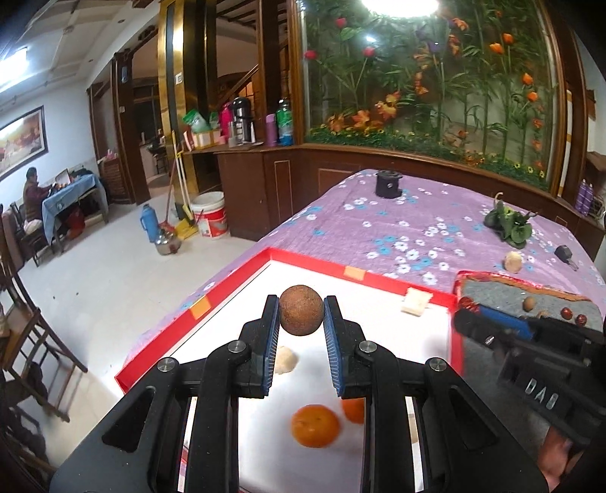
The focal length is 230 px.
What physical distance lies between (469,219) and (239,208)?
1.578 m

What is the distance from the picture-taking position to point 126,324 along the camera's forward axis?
1102 millimetres

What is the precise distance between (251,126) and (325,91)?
649 mm

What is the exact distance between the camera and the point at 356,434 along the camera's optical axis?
13.1 centimetres

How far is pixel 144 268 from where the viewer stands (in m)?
1.592

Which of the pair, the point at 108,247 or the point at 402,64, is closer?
the point at 402,64

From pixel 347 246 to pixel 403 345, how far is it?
19.9 cm

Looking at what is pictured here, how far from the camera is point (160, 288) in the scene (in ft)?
4.627

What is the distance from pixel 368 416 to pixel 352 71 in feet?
5.170

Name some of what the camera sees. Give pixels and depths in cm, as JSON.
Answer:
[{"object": "worktop", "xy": [417, 220], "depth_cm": 44.8}, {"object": "red-rimmed white tray", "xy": [292, 262], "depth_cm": 31.9}, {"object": "round brown fruit", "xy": [301, 315], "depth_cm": 10.6}]

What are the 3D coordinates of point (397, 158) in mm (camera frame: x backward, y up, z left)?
(-1213, 520, -572)

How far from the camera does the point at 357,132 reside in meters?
1.295

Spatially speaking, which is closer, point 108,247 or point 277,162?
point 277,162

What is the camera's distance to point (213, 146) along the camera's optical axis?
1.691m

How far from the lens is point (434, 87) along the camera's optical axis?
0.951 meters

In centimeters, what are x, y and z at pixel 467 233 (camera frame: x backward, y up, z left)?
(-39.6, 3.0, -34.8)

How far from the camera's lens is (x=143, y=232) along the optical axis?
214.2 cm

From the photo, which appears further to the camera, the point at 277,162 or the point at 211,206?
the point at 211,206
